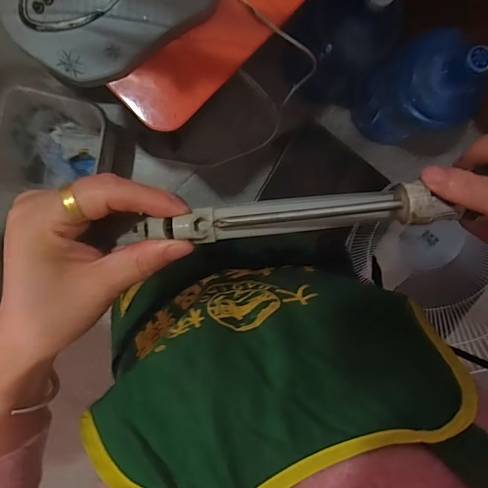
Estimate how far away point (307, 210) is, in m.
0.220
